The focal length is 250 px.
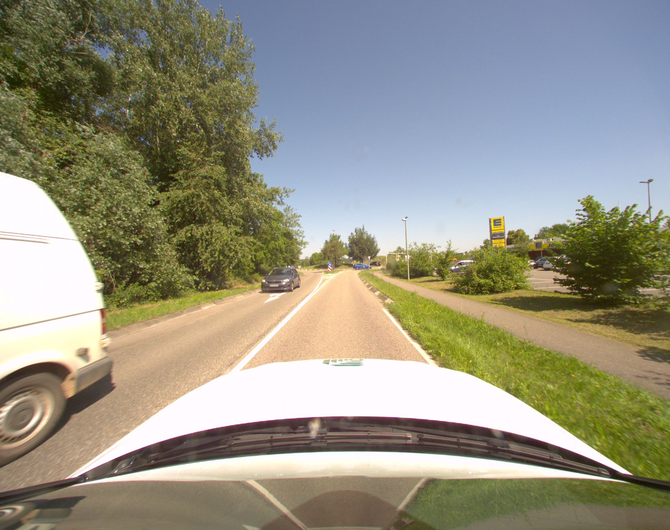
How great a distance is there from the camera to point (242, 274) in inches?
1029

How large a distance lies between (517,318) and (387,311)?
3663mm

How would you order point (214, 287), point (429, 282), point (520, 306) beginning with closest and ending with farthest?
1. point (520, 306)
2. point (214, 287)
3. point (429, 282)

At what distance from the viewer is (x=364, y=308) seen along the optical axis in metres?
8.56

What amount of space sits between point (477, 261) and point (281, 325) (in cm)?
1198

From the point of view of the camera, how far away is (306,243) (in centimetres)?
4609

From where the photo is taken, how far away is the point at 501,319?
7078 millimetres

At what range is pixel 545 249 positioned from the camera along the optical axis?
341 inches

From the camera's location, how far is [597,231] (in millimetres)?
7619

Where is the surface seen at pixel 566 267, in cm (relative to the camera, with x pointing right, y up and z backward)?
(783, -15, -863)

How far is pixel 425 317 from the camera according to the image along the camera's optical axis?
20.7 ft

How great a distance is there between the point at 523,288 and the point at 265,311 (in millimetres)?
13192

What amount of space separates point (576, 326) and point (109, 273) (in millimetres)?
9297

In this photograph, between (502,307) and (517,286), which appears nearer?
(502,307)

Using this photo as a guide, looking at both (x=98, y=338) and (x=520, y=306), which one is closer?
(x=98, y=338)

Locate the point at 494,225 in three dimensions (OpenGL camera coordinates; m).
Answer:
(24.08, 5.92, -39.00)

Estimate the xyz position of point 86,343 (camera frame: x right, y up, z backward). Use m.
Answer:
(-2.59, -0.80, -2.57)

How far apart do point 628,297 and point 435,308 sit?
6.19 meters

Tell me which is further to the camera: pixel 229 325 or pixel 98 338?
pixel 229 325

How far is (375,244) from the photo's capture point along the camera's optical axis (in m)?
73.1

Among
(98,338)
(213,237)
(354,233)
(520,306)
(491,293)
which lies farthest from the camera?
(354,233)

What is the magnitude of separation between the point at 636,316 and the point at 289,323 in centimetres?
923

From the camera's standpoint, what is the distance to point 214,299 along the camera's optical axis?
10.4 meters
